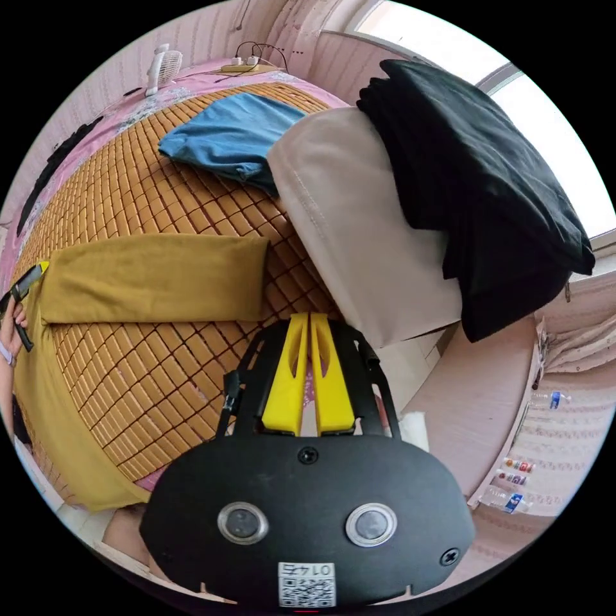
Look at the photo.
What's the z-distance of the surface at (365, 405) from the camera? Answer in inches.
I'd estimate 2.5 inches.
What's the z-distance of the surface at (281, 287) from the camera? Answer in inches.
I'd estimate 9.6 inches.
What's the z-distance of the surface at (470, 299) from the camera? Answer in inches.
I'd estimate 4.5 inches.
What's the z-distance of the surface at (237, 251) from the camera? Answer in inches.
I'd estimate 9.1 inches.
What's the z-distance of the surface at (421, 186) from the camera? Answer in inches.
I'd estimate 3.3 inches.
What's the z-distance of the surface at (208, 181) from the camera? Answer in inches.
I'd estimate 9.1 inches.
